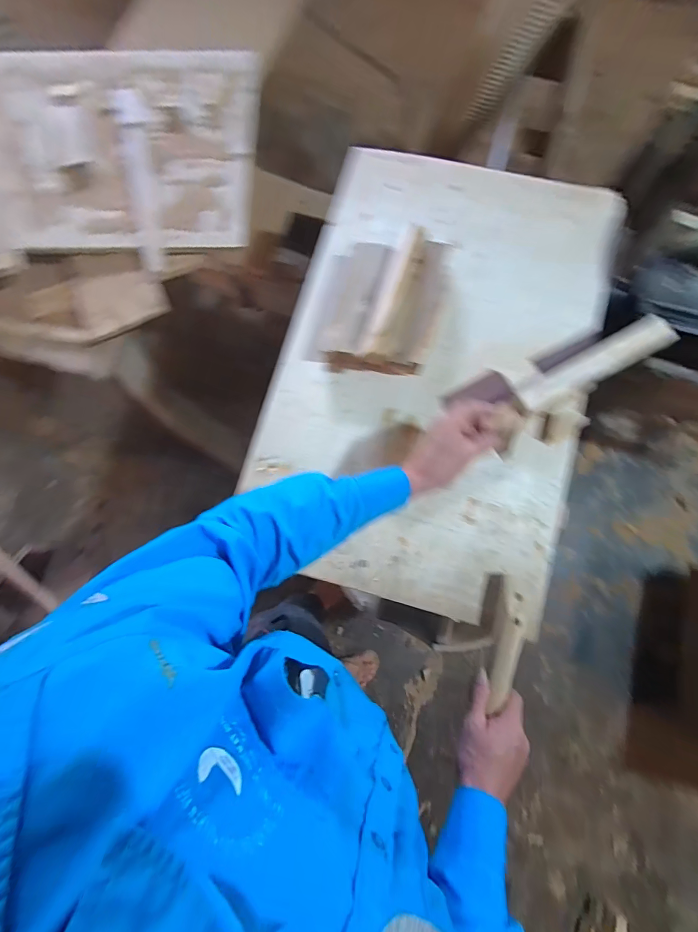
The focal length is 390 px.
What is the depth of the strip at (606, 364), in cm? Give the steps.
Opposite edges: (521, 404), (669, 325)
Real size ≈ 26.9 cm
Size in the image = √((669 - 521)² + (404 - 325)²) = 168 px
Distance from the camera = focal length · real size / size in the image = 390 · 26.9 / 168 = 62.4 cm
